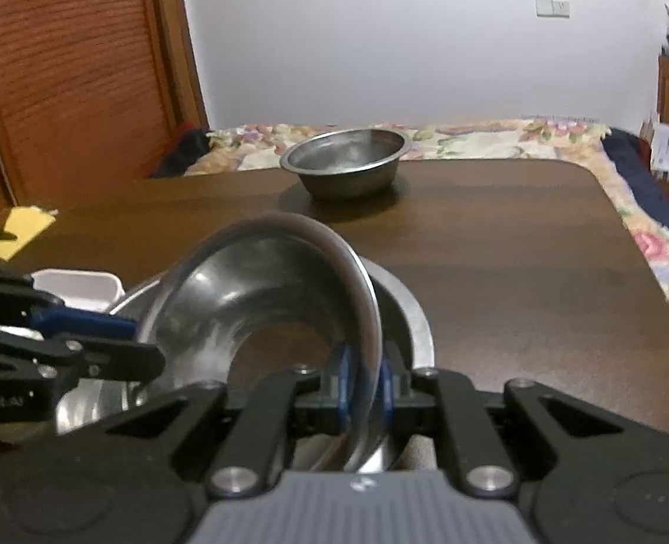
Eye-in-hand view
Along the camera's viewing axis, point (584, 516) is 4.1 centimetres out.
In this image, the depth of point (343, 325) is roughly 17.4 centimetres.
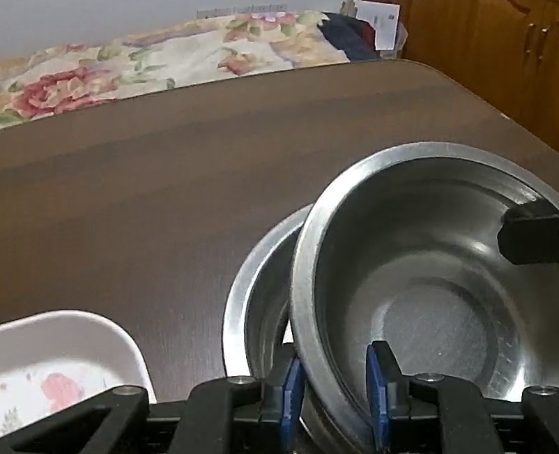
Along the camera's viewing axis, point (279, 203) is 31.4 centimetres out.
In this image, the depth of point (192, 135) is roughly 37.7 centimetres.
